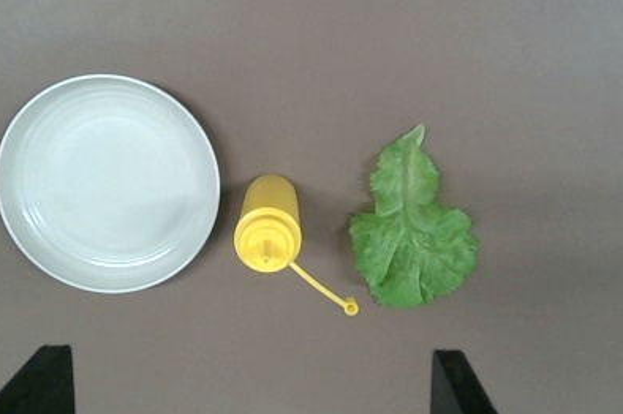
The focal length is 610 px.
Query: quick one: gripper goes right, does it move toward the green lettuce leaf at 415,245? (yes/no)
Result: yes
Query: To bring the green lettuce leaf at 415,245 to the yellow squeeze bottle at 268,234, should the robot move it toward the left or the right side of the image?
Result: left
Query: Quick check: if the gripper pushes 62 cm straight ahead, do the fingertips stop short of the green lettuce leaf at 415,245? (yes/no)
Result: no
